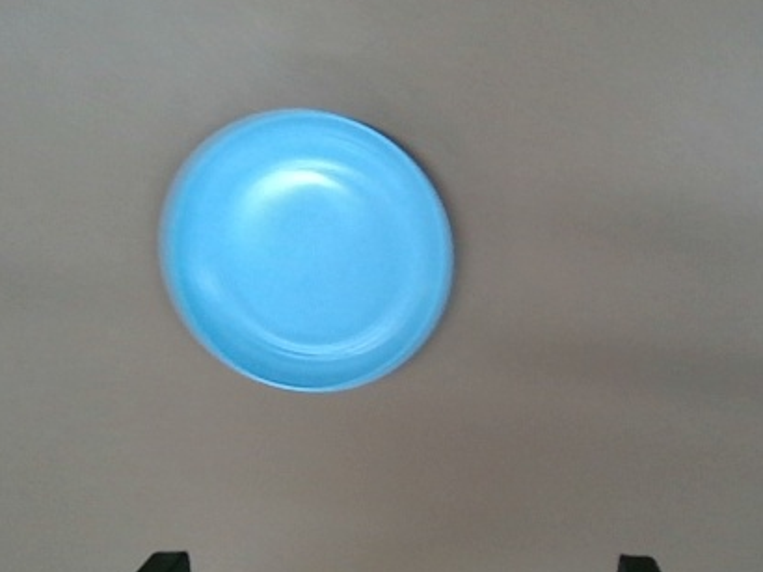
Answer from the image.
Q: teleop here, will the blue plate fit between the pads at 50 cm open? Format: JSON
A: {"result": true}
